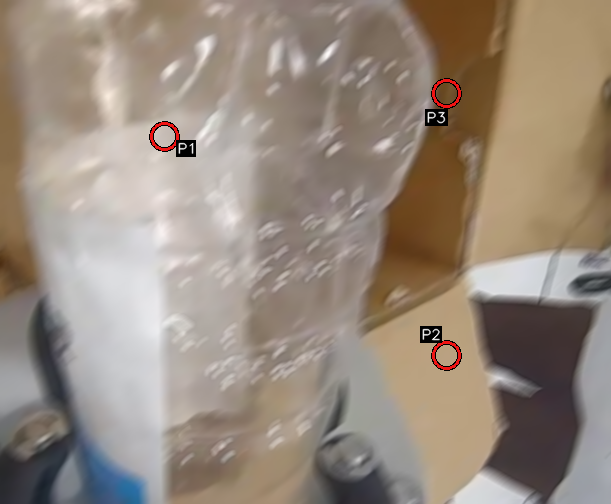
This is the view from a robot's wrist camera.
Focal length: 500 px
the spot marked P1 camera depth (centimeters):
6.5
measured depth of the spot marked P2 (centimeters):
35.5
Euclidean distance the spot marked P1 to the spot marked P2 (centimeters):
32.3
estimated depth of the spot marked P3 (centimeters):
35.4
